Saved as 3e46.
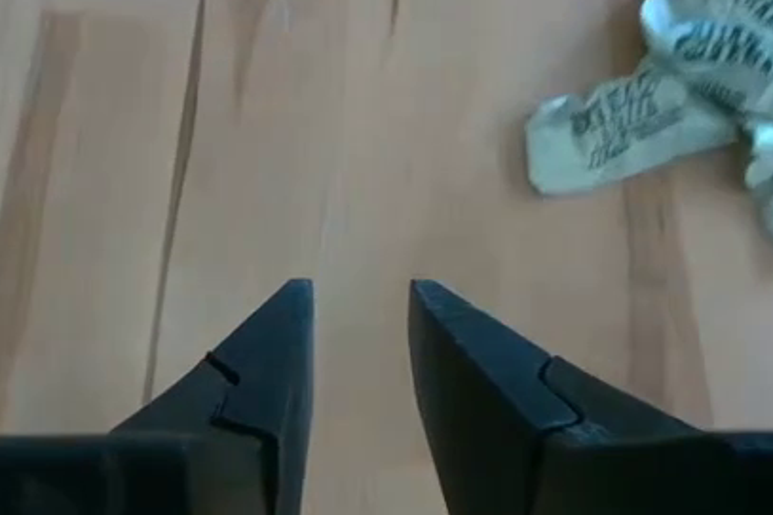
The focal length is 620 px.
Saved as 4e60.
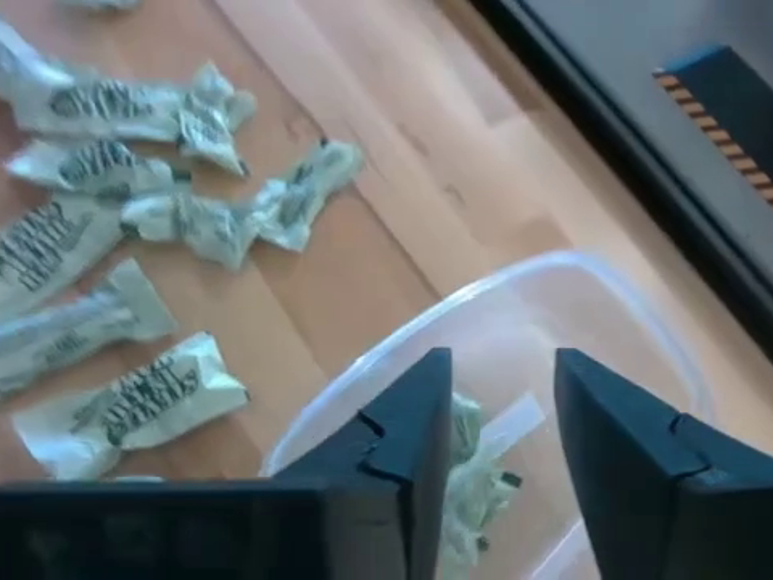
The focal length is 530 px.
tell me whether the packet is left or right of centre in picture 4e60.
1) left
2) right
1
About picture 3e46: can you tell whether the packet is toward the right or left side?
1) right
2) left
1
